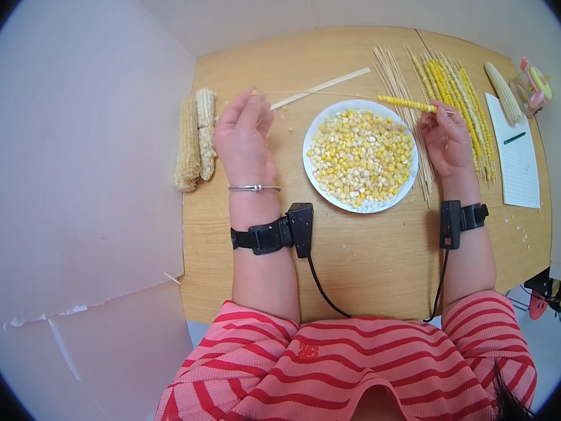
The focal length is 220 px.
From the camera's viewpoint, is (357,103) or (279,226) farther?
(357,103)

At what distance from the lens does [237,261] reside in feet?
0.895

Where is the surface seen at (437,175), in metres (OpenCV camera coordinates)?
(0.269, -0.057, 0.294)

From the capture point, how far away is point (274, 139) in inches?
14.35

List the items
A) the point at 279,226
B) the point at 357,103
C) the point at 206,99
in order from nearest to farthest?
the point at 279,226, the point at 357,103, the point at 206,99

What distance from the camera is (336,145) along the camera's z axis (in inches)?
12.07

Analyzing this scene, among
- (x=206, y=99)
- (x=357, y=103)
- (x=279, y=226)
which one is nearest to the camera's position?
(x=279, y=226)

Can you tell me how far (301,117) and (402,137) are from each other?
0.579ft

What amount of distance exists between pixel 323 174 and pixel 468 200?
234 mm

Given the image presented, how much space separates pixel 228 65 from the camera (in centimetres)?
39.9

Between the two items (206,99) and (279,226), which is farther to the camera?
(206,99)

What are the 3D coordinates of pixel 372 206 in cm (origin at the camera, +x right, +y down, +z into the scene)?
(13.5, -0.5, 29.6)

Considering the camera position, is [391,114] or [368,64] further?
[368,64]

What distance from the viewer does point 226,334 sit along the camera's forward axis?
225 mm

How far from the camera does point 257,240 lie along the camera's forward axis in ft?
0.844

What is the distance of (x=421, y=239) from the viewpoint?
0.301 m

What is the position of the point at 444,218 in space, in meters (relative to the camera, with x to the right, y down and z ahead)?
(0.226, 0.013, 0.235)

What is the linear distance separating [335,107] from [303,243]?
8.67 inches

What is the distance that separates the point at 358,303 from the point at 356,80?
40.4 centimetres

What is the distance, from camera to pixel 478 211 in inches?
8.69

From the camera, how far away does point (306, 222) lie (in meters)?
0.271

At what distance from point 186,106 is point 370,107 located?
0.331 metres

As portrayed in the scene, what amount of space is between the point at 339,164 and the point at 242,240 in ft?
0.574
